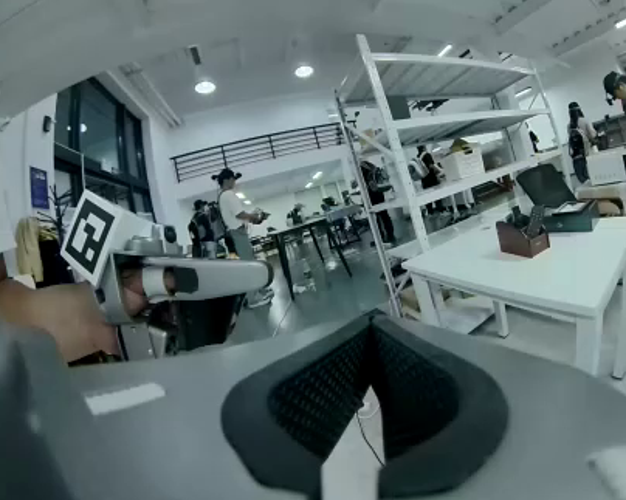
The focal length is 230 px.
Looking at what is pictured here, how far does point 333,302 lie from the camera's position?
219.3cm

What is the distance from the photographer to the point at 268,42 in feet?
12.39

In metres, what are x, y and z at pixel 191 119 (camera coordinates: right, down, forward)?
(-3.774, -3.597, 6.173)

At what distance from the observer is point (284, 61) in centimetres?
451.3

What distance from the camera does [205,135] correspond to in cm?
632.0

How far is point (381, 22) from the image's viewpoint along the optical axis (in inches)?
59.59

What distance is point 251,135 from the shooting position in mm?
6440

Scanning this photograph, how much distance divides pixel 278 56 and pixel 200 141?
11.141 feet

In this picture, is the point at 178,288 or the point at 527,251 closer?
the point at 178,288

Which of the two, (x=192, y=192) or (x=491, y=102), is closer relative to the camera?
(x=491, y=102)

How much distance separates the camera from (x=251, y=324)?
232.0 centimetres

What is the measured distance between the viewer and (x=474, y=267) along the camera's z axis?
695 mm

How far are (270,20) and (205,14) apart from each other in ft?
1.92

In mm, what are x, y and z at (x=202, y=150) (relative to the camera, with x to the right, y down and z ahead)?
(-3314, -2697, 6374)

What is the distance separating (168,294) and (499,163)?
7.312ft

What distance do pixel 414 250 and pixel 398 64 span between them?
1.24 m

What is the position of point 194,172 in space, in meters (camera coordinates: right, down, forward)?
(-3.529, -2.098, 6.543)

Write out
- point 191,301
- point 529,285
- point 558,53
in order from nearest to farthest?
point 191,301, point 529,285, point 558,53

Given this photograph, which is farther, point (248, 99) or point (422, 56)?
point (248, 99)

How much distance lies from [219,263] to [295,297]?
2.52 m

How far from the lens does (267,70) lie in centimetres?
480.4

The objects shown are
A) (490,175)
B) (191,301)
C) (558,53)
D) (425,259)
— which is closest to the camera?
(191,301)

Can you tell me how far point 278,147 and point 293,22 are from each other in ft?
16.82
